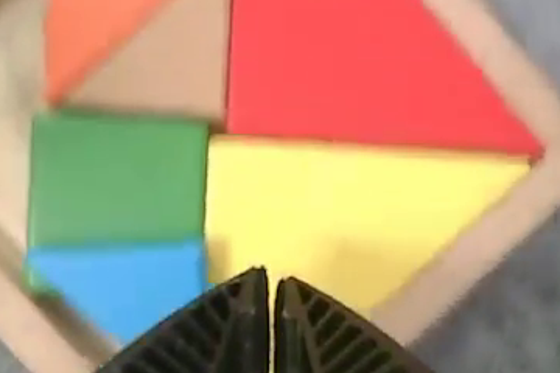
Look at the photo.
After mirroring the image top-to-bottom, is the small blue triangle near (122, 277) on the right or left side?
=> left
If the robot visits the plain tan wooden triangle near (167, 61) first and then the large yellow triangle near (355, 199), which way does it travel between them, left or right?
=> right
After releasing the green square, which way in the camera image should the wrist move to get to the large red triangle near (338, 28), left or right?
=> right
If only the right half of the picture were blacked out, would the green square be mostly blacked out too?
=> no
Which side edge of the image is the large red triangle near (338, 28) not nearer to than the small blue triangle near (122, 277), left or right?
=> left
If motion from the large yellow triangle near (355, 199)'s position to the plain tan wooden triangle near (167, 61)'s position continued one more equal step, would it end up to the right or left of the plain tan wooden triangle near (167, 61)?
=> left
